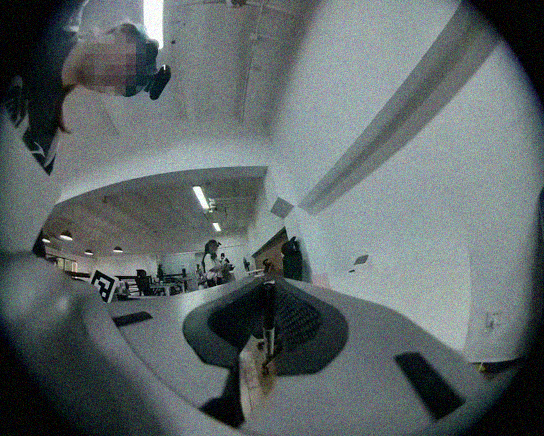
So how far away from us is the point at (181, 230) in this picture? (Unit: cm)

Along the camera's viewing axis, the point at (181, 230) is 495 centimetres out.

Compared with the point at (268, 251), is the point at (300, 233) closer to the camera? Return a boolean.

True

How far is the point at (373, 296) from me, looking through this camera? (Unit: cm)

The point at (373, 296) appears at a camera distance of 41 centimetres.

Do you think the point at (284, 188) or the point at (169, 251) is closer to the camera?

Measured from the camera, the closer of the point at (284, 188) and the point at (169, 251) is the point at (284, 188).

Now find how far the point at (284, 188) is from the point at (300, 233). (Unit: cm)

The direct distance between the point at (300, 233) and the point at (284, 188) works out to 53 centimetres.

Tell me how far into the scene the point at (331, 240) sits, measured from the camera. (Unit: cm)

The estimated depth of the point at (331, 240) from the camera is 114 centimetres.

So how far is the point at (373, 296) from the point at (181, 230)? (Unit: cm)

The point at (373, 296) and the point at (181, 230) are 638 centimetres apart.

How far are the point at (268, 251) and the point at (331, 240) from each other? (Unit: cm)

The point at (268, 251) and the point at (331, 240) are 235 centimetres apart.

